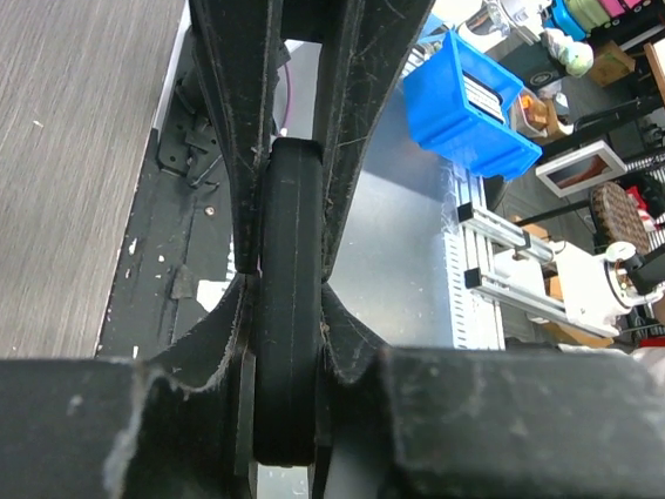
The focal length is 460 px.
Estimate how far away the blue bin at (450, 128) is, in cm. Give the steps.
Real span ≈ 25.2 cm
Edge pixels: (413, 71), (536, 160)
Span in the image = √((536 − 413)² + (160 − 71)²) = 152 px
Distance from the camera = focal length × real span ÷ span in the image = 460 × 25.2 ÷ 152 = 76.3 cm
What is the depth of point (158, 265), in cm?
42.9
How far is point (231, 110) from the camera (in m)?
0.100
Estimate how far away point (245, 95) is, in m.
0.099
